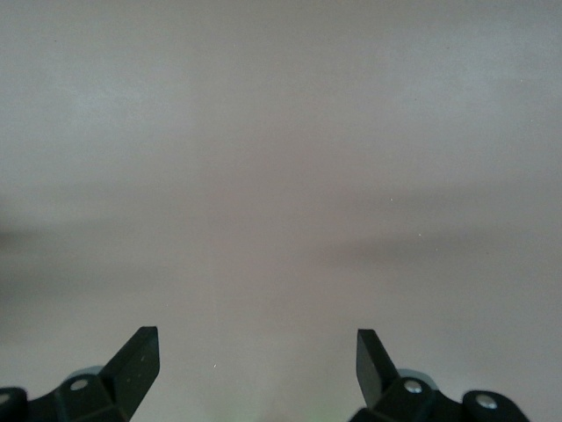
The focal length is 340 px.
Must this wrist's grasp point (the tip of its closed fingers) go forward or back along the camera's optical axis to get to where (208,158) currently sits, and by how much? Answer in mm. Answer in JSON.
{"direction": "forward", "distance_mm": 364}

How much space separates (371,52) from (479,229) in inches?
13.33

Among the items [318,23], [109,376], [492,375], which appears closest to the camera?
[109,376]

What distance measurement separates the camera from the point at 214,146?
0.52m

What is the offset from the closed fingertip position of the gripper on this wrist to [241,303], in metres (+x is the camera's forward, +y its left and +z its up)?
(0.421, 0.060, -0.097)

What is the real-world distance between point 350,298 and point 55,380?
21.56 inches

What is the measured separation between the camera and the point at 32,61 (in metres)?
0.49

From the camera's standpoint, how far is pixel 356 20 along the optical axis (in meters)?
0.49

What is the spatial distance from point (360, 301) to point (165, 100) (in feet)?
1.50

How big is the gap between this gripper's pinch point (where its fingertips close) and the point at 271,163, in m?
0.39

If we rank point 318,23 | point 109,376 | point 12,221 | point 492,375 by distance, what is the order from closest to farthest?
point 109,376, point 318,23, point 12,221, point 492,375

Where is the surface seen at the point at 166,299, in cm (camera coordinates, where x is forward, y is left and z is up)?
(57.8, 19.9, -14.8)

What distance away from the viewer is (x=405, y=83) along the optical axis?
20.22 inches

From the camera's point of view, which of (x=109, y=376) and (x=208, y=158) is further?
(x=208, y=158)

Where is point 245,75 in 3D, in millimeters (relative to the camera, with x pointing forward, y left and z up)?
(503, 56, 203)

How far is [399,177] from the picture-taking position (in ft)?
1.79

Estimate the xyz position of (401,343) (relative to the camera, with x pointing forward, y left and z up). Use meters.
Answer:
(0.613, -0.215, -0.237)

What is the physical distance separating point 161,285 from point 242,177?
0.758ft

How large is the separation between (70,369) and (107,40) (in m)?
0.56

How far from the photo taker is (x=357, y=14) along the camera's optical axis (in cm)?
49.0

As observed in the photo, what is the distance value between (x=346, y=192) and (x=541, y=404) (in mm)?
575

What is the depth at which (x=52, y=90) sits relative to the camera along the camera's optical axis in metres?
0.50

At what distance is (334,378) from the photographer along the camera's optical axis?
624 millimetres

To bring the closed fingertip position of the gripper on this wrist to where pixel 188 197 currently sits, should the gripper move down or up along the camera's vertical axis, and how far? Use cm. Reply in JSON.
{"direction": "up", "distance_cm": 8.4}

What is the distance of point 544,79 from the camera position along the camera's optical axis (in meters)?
0.52

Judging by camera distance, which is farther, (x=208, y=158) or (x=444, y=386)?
(x=444, y=386)

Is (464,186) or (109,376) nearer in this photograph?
(109,376)
